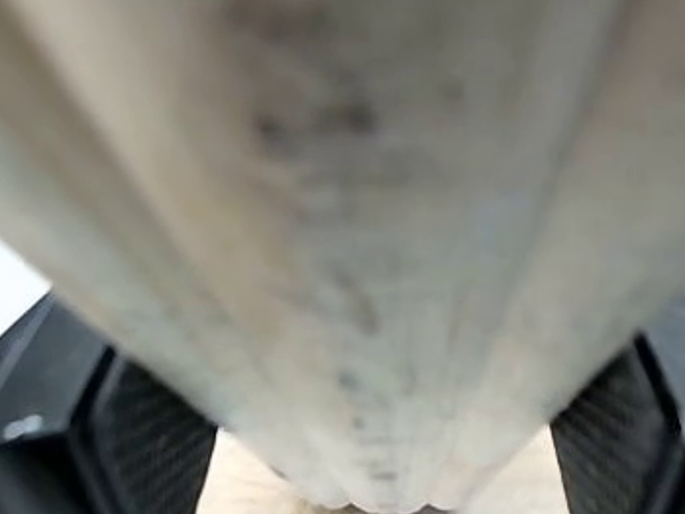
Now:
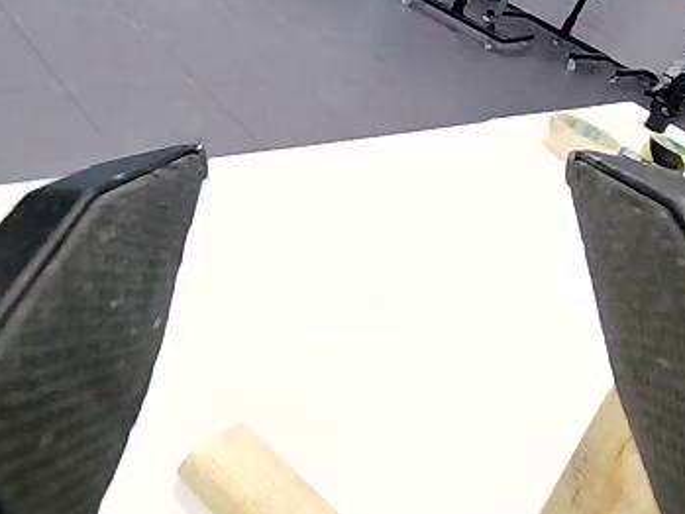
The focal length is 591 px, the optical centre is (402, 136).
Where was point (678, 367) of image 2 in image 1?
on the gripper
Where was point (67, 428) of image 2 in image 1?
on the gripper
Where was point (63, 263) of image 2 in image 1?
on the gripper
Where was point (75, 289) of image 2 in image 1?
on the gripper
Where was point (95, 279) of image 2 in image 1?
on the gripper
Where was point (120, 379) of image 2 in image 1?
on the gripper
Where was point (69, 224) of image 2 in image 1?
on the gripper
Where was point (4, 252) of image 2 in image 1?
on the gripper
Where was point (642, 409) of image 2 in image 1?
on the gripper
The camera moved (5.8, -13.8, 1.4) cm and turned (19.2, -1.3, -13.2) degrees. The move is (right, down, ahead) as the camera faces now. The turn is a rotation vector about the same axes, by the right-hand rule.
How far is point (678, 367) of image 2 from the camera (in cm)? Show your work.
In image 1: it moves with the camera, so can't triangulate
Depth by eye ≈ 6.5 cm
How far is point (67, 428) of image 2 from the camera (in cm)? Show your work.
In image 1: it moves with the camera, so can't triangulate
Depth by eye ≈ 6.2 cm
